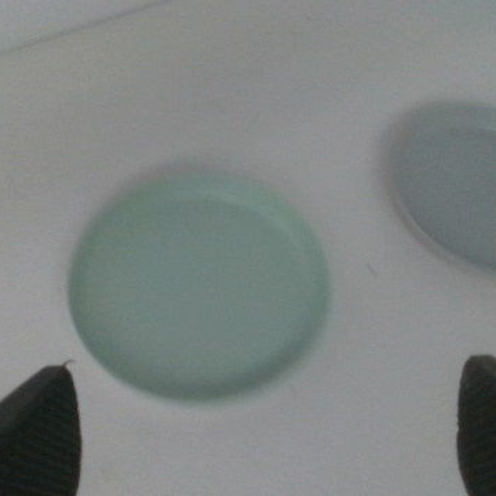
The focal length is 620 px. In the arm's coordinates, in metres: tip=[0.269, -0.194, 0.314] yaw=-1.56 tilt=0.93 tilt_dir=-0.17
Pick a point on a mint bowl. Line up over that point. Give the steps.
Mint bowl: at (199, 285)
Spot straight below the gripper: below the image
Offset right in the image ~ 0.027 m
Offset up in the image ~ 0.190 m
Image right, in the arm's axes = (cos(yaw), sin(yaw)) = (cos(-1.56), sin(-1.56)) = (0.011, -1.000)
Image up, in the arm's axes = (-sin(yaw), cos(yaw)) = (1.000, 0.011)
Move = offset right * image right + offset up * image up = 0.027 * (0.011, -1.000) + 0.190 * (1.000, 0.011) = (0.190, -0.025) m
New position = tip + move = (0.269, -0.194) + (0.190, -0.025) = (0.459, -0.219) m
Distance to move = sqrt(0.190**2 + (-0.025)**2) = 0.192 m
Lined up before moving (within 0.02 m)? 0.192 >= 0.02, so no
